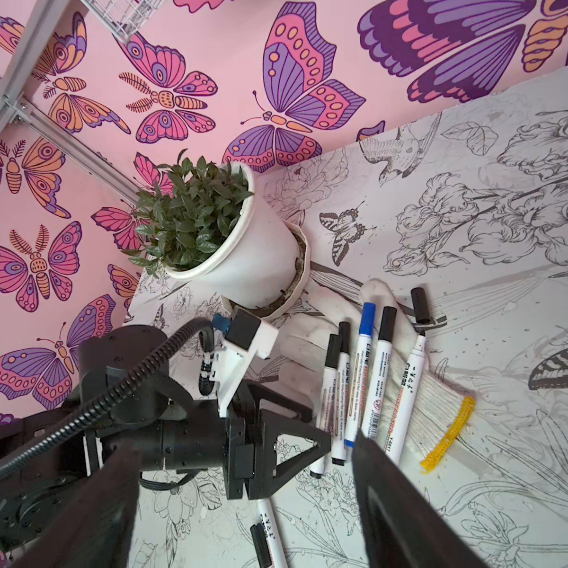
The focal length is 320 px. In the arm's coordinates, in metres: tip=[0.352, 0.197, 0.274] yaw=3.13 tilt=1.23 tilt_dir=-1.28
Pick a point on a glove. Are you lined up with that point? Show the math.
Glove: pixel (432, 398)
Where the gripper would land if lowered vertically: (453, 513)
Gap right in the picture ≈ 0.013 m (measured parallel to the ground, though from here the point appears left of the landing spot)
Gap up in the picture ≈ 0.079 m
Picture right, in the arm's axes = (cos(yaw), sin(yaw)) = (cos(3.13), sin(3.13)) = (-1.000, 0.012)
Picture up, in the arm's axes = (-sin(yaw), cos(yaw)) = (-0.012, -1.000)
Move = gap right × picture right + gap up × picture up = 0.013 × (-1.000, 0.012) + 0.079 × (-0.012, -1.000) = (-0.014, -0.079) m
New position = tip + move = (0.352, 0.197) + (-0.014, -0.079) = (0.338, 0.118) m
Distance to move = √((-0.014)² + (-0.079)²) = 0.080 m
Lined up (within 0.02 m)? 0.080 ≥ 0.02, so no
